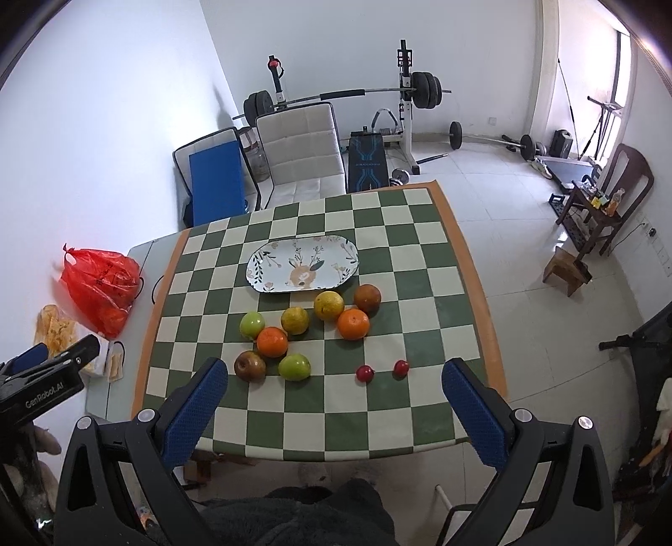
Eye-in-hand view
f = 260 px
Input: what's the real distance the red plastic bag located at 110,296 to the patterned oval plate located at 320,262
(Unit: m)
Output: 0.655
Input: Tell me the width of the brown fruit located at 367,296 in the real world. (Unit: m)
Output: 0.056
Input: how long the patterned oval plate in real life
(Unit: m)
Output: 0.273
Input: Which has the larger distance to the camera, the patterned oval plate or the brown fruit located at 367,296?
Output: patterned oval plate
Input: How far away does the red plastic bag sit from the point where this was shot? (Unit: m)
Output: 0.570
